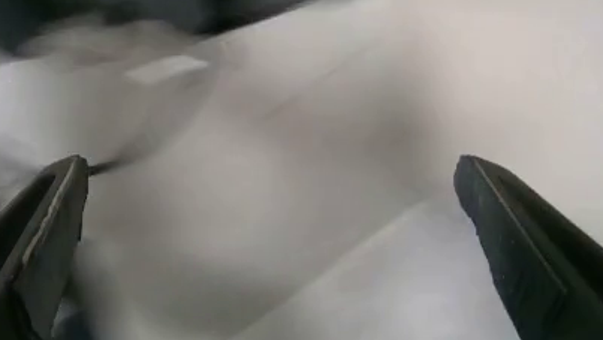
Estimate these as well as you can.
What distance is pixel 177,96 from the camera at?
66.3 cm
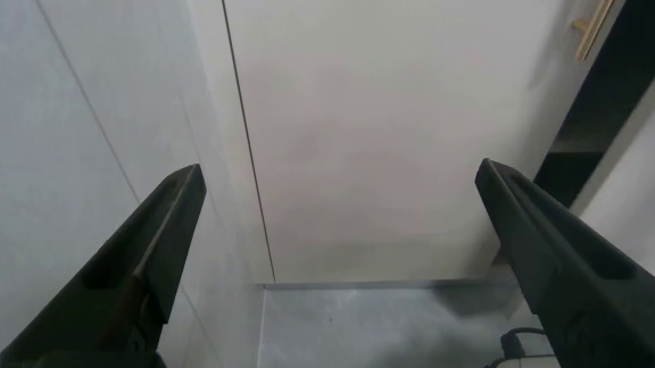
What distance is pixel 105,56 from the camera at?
21.3 cm
